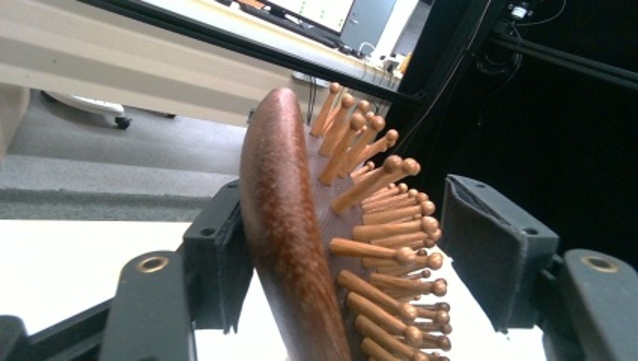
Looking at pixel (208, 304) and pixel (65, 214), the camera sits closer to pixel (208, 304).
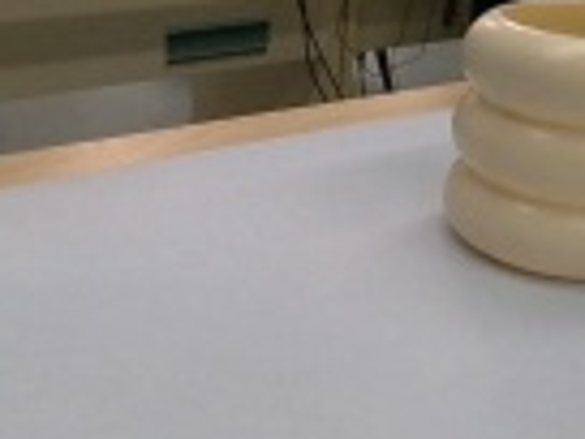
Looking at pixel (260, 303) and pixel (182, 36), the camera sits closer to pixel (260, 303).
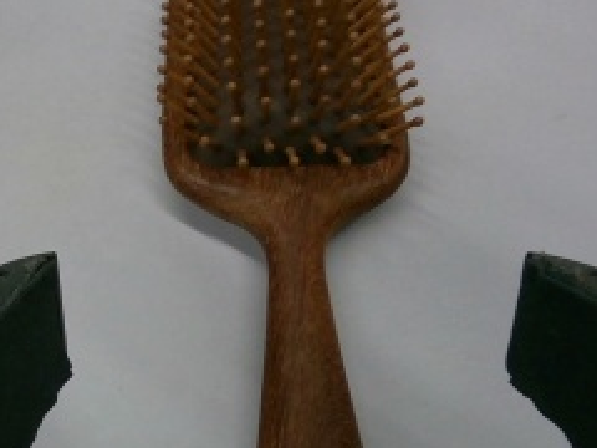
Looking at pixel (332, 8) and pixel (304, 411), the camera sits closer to pixel (304, 411).
